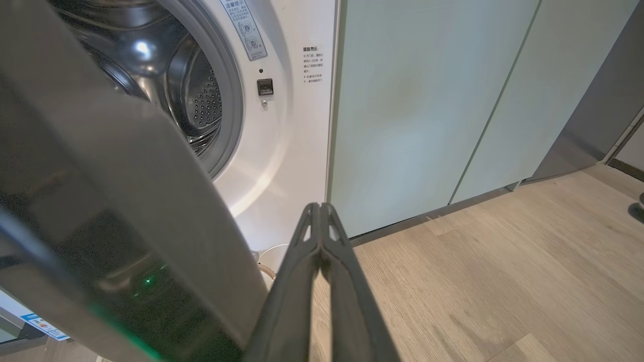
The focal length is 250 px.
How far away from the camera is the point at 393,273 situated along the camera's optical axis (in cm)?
67.5

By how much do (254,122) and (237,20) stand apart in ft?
0.44

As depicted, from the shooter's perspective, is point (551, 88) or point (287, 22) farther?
point (551, 88)

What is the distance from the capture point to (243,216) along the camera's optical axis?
45.5 cm

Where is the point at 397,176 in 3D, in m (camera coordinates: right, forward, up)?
(0.174, 0.572, -0.001)

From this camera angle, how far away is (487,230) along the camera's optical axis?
0.82m

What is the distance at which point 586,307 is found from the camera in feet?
2.01

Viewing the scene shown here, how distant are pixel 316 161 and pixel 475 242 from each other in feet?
2.10

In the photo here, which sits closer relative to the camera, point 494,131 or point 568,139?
point 494,131

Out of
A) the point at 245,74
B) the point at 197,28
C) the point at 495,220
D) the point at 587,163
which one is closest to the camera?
the point at 197,28

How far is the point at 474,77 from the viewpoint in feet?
1.55

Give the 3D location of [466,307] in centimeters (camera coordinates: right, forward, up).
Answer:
(35.7, 60.6, -32.5)

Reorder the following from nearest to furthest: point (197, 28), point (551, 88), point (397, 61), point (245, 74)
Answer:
point (197, 28) < point (245, 74) < point (397, 61) < point (551, 88)

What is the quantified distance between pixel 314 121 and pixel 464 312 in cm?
58.9

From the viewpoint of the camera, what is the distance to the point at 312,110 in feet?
1.23

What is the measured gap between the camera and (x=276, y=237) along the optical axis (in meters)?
0.53

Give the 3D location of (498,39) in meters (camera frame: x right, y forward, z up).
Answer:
(0.323, 0.439, 0.251)

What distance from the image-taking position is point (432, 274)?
26.70 inches

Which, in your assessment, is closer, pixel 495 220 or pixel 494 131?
pixel 494 131

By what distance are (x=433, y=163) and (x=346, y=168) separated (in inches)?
9.82

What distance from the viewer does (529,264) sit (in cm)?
71.4

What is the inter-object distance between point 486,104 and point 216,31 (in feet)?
1.82

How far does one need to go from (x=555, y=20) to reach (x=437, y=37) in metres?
0.32
